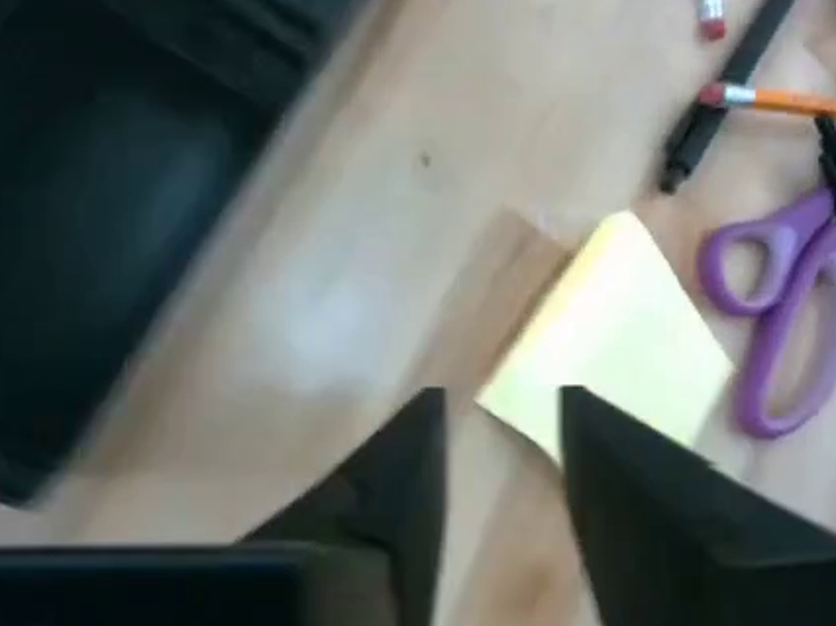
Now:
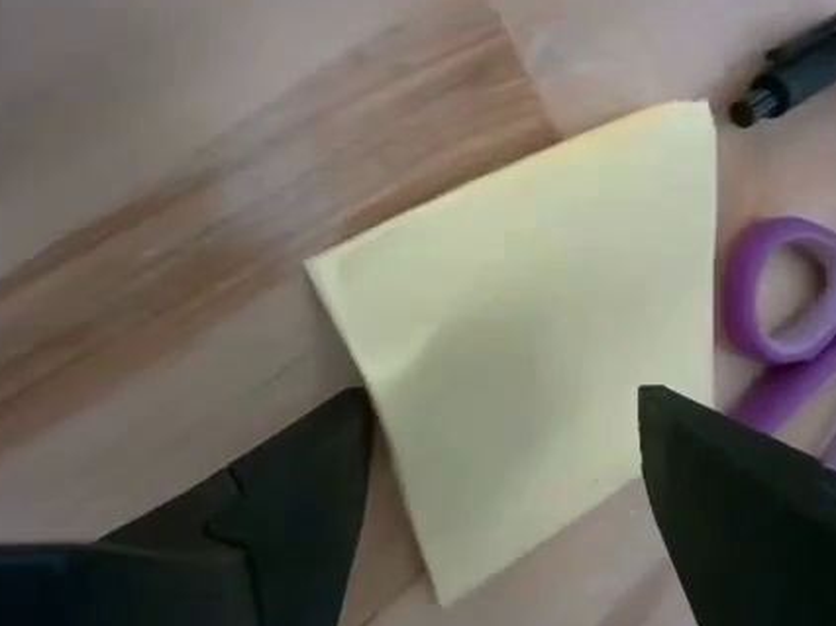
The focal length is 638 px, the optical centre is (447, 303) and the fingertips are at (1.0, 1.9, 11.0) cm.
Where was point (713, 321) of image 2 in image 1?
[700, 316]
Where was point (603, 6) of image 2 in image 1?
[563, 177]
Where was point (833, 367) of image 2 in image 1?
[796, 299]
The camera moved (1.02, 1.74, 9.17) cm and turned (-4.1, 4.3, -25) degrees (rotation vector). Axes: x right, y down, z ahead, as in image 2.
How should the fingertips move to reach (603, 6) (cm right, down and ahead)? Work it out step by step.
Same point in image 1: (563, 177)
Lens distortion: small
Corrected for the turn = (563, 177) rotated by (4.1, -4.3, 25) degrees = (569, 183)
Disparity in y = 183 − 6 = 177 px
Pixels from centre = 183 − 303 = -120 px
Depth = (focal length × move down − pixels from centre × move ahead) ÷ disparity = (638 × 1.74 − (-120) × 9.17) ÷ 177 = (1110.12 − (-1100.4)) ÷ 177 = 2210.52 ÷ 177 = 12.5 cm
Right of the camera = (x − centre x) × depth ÷ focal length = (603 − 447) × 12.5 ÷ 638 = 3.1 cm
Down from the camera = (y − centre y) × depth ÷ focal length = (6 − 303) × 12.5 ÷ 638 = -5.8 cm
From the fingertips = (right, down, depth) − fingertips = (3.1, -5.8, 12.5) − (1.0, 1.9, 11.0) = (2.1, -7.7, 1.5) cm
Between the fingers? no
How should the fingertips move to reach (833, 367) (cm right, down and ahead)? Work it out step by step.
Same point in image 1: (796, 299)
Lens distortion: small
Corrected for the turn = (796, 299) rotated by (4.1, -4.3, 25) degrees = (716, 388)
Disparity in x = 716 − 833 = -117 px
Pixels from centre = 716 − 447 = 269 px
Depth = (focal length × move right − pixels from centre × move ahead) ÷ disparity = (638 × 1.02 − 269 × 9.17) ÷ (-117) = (650.76 − 2466.73) ÷ (-117) = -1815.97 ÷ (-117) = 15.5 cm
Right of the camera = (x − centre x) × depth ÷ focal length = (833 − 447) × 15.5 ÷ 638 = 9.4 cm
Down from the camera = (y − centre y) × depth ÷ focal length = (367 − 303) × 15.5 ÷ 638 = 1.6 cm
From the fingertips = (right, down, depth) − fingertips = (9.4, 1.6, 15.5) − (1.0, 1.9, 11.0) = (8.4, -0.3, 4.5) cm
Between the fingers? no
